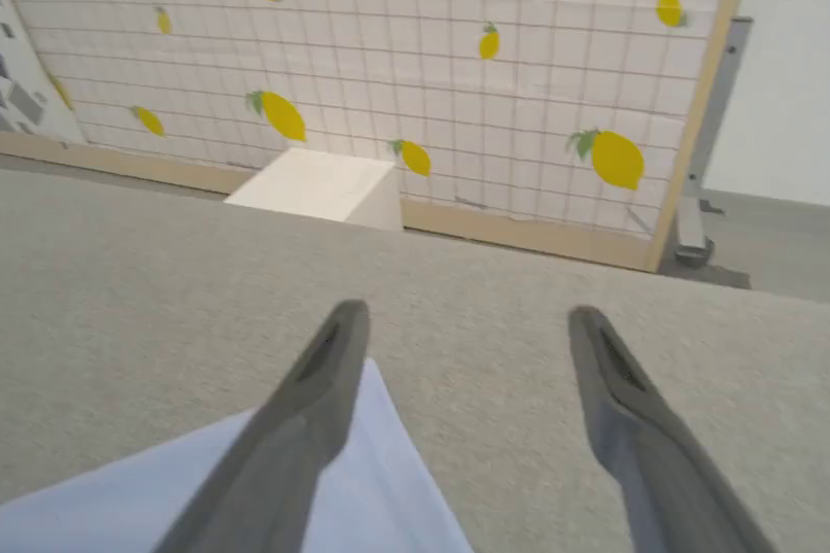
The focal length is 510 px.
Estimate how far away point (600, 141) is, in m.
0.765
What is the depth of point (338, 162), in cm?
92.2
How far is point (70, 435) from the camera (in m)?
0.234
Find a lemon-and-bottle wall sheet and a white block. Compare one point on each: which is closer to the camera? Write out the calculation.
Lemon-and-bottle wall sheet: pixel (460, 39), depth: about 73.8 cm
White block: pixel (318, 183), depth: about 86.7 cm
Depths: 73.8 < 86.7
Closer to the camera: lemon-and-bottle wall sheet
